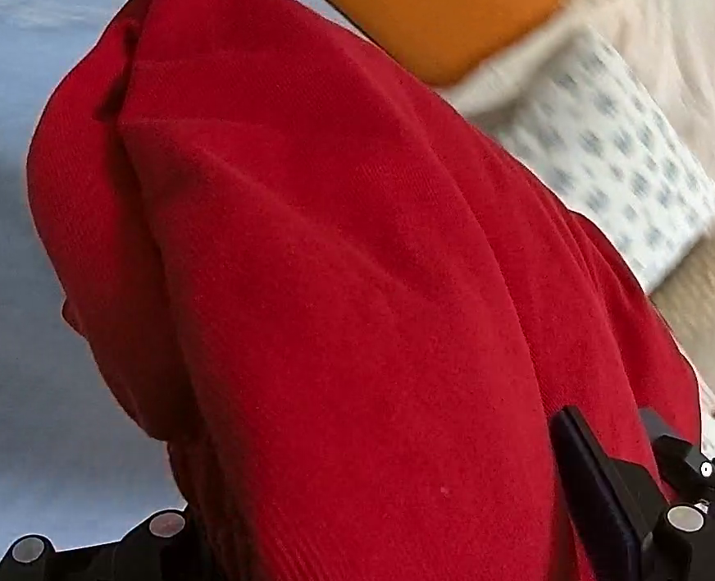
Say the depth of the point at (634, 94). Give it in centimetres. 67.9
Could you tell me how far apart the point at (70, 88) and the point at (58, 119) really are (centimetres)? 0.9
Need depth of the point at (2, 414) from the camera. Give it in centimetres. 26.7
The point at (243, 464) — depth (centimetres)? 7.3
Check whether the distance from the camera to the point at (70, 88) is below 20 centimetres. Yes
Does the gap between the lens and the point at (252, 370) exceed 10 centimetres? No
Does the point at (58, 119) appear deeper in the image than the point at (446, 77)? No
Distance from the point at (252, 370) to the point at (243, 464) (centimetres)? 1.5
